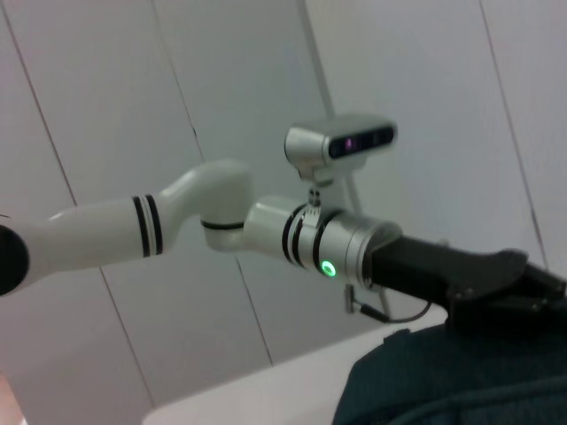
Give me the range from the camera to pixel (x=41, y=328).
Somewhere near 146.8 centimeters.
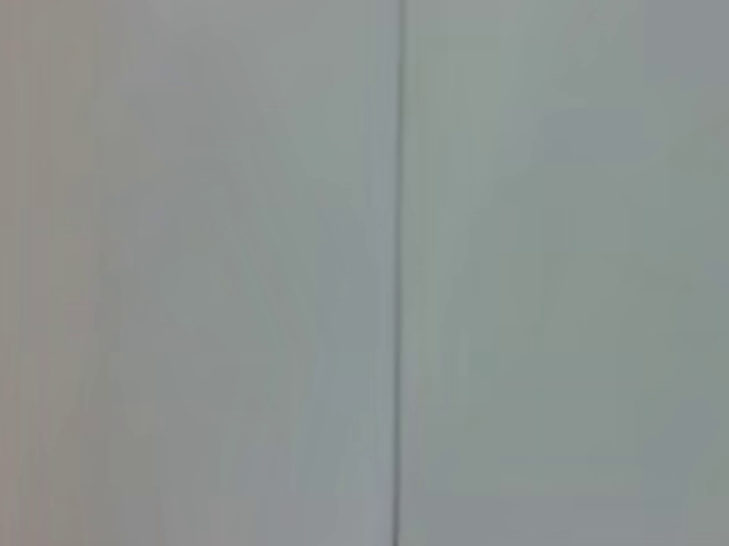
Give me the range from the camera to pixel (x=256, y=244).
Somewhere near 80.1 centimeters.
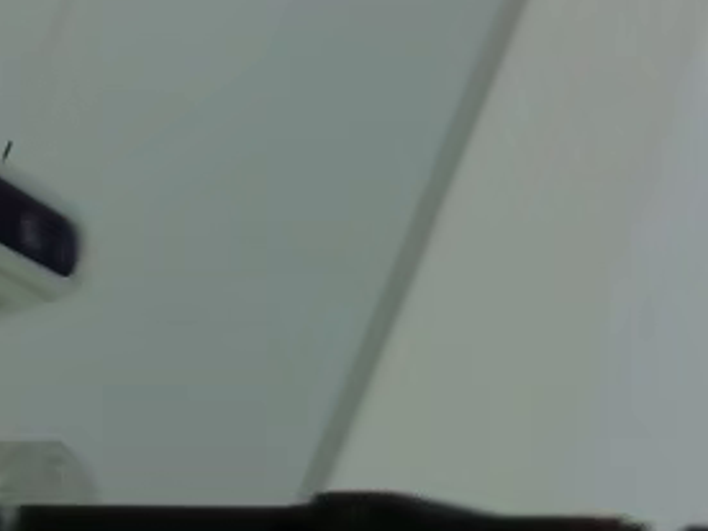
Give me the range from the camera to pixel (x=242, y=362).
Somewhere near 130.8 centimeters.
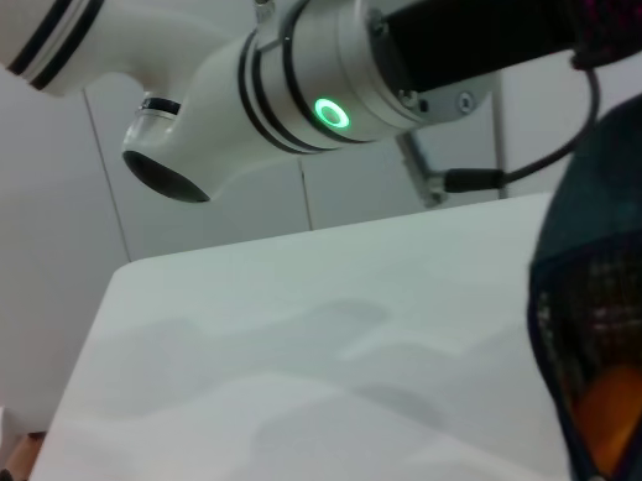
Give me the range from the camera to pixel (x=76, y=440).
Somewhere near 43.1 centimeters.
